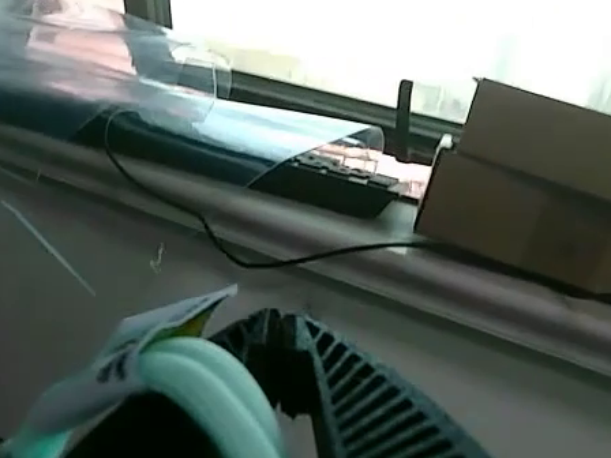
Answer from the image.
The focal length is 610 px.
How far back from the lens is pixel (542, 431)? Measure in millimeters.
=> 351
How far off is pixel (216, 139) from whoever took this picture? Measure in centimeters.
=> 40.8
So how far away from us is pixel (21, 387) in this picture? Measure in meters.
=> 0.517
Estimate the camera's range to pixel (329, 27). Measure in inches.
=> 28.3
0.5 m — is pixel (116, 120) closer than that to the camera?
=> yes
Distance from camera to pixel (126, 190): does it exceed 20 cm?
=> yes
